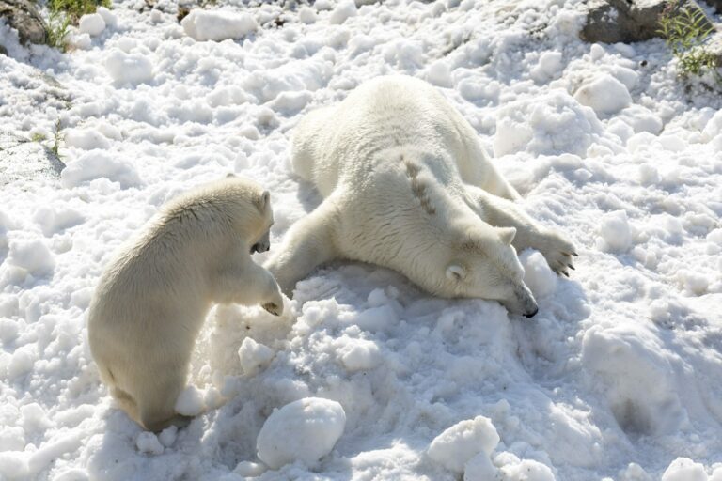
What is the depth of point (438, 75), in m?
8.680
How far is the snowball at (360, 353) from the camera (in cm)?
472.7
